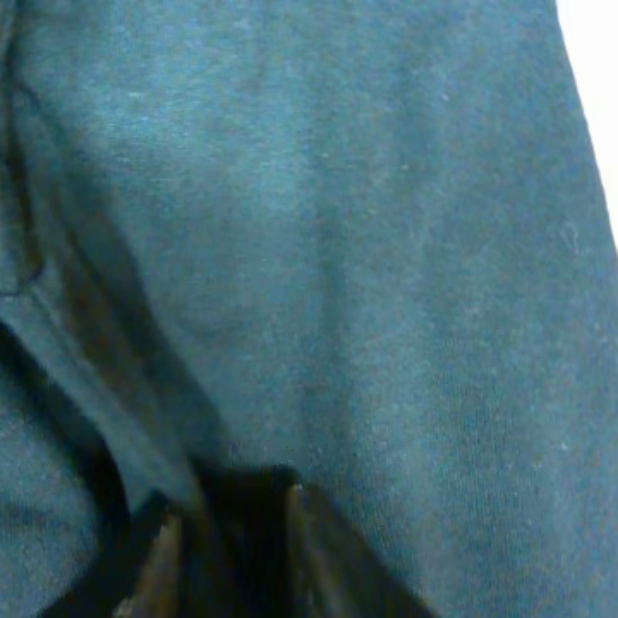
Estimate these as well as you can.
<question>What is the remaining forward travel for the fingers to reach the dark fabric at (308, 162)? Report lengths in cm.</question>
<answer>3.9 centimetres</answer>
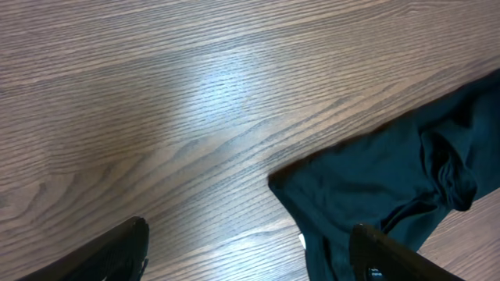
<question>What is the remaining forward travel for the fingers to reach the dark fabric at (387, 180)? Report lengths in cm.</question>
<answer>18.7 centimetres</answer>
